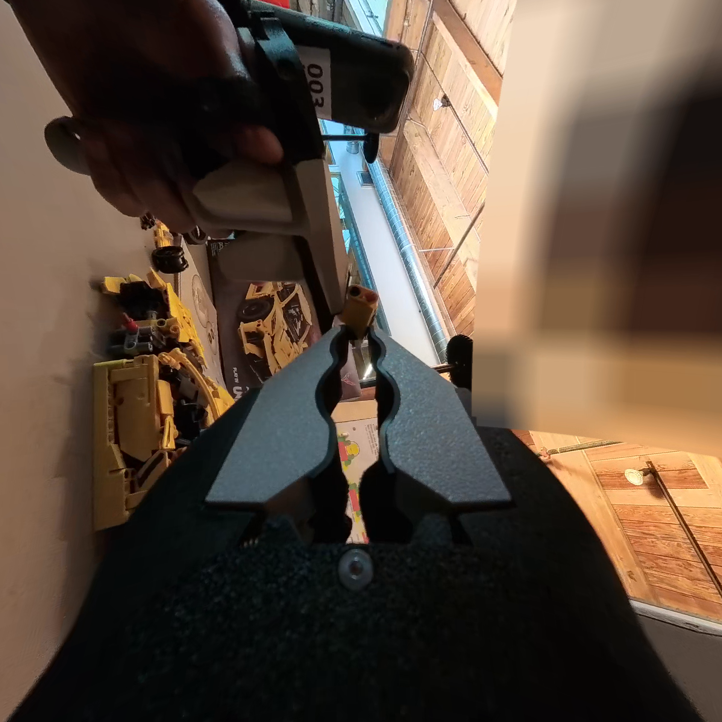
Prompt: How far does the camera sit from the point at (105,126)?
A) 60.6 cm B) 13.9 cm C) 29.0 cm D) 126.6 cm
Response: B)

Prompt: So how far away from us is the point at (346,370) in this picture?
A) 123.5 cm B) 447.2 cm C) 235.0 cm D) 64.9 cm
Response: D)

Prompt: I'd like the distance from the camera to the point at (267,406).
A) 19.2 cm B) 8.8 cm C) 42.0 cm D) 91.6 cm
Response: B)

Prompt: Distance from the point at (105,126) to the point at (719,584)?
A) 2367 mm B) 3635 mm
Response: B)

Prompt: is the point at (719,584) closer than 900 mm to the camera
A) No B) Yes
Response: A)

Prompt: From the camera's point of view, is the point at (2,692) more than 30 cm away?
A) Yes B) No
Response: B)

